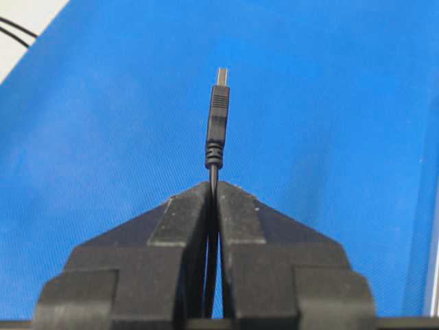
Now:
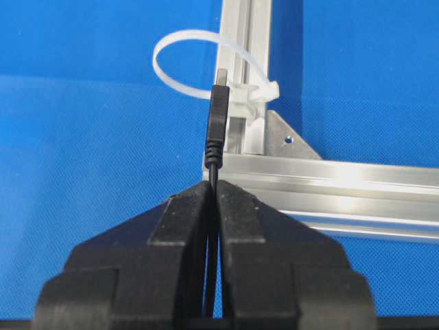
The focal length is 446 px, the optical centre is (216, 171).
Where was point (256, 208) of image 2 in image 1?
on the gripper
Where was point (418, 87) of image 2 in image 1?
out of view
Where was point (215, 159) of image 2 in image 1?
moved
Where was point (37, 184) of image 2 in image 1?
out of view
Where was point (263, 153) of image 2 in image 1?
out of view
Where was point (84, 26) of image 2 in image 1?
out of view
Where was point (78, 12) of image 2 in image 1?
out of view
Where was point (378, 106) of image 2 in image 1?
out of view
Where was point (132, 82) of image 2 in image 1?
out of view
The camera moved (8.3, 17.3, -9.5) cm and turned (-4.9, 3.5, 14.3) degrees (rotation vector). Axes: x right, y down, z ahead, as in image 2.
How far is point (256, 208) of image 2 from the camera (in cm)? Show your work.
Match in image 1: it moves with the camera, so can't triangulate
Estimated depth ≈ 11.1 cm
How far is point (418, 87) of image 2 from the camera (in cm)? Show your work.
Match in image 1: out of view, so can't triangulate
Estimated depth ≈ 26.9 cm
